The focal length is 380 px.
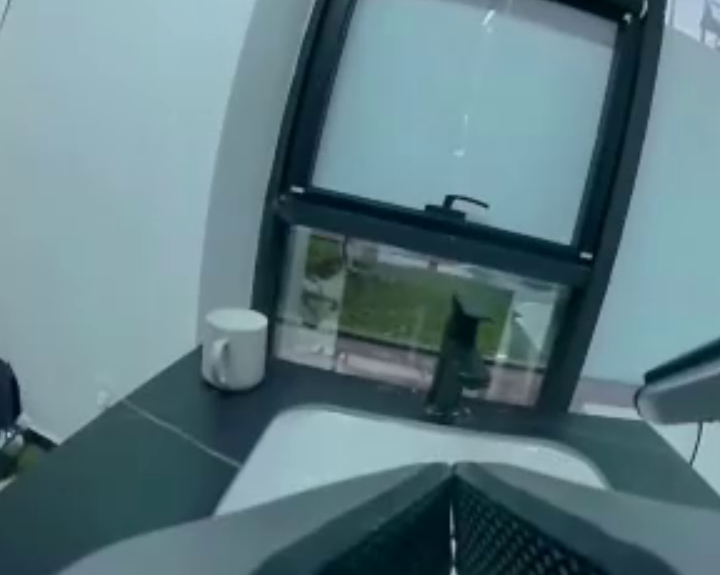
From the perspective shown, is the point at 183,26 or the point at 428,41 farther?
the point at 428,41

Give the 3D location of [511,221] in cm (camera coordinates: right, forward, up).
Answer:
(61.6, 145.8, 27.8)

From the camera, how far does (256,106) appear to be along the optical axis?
4.291 feet

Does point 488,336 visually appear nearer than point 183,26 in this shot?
No

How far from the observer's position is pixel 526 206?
1.435m

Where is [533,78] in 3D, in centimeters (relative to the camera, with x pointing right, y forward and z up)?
(67.8, 131.9, 87.7)

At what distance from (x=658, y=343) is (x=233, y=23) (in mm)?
2195

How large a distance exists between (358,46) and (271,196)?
27.93 inches

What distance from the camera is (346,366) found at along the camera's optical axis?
5.725 ft

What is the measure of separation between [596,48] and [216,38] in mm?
1477

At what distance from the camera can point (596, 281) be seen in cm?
136.6

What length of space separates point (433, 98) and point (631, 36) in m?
0.945

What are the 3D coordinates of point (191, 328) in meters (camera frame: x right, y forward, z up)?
(-0.563, 1.274, -0.136)

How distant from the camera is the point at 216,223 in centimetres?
129.5

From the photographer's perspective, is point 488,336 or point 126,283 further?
point 488,336

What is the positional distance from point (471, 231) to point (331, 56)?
0.911 meters

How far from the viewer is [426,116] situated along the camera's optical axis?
143.5 centimetres

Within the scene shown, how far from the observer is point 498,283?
1528 millimetres

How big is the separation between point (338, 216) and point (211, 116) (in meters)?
0.566

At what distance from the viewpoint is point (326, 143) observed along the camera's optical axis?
5.011 ft

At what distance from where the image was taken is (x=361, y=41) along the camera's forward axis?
4.642 ft
